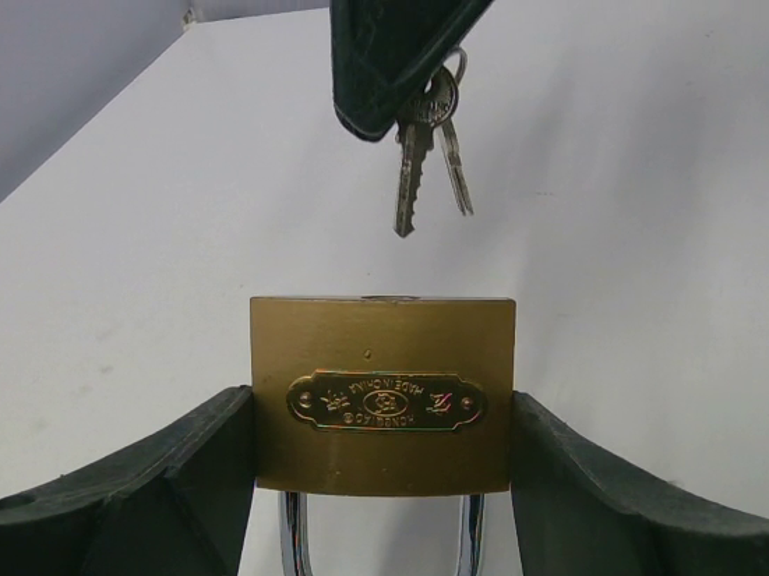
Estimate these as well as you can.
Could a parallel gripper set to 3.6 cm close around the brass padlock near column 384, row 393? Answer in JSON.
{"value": false}
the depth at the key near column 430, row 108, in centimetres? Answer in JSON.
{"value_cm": 14.0}
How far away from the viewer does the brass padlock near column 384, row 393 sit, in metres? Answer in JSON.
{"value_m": 0.135}
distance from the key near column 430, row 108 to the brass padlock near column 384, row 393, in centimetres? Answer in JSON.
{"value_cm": 7.4}
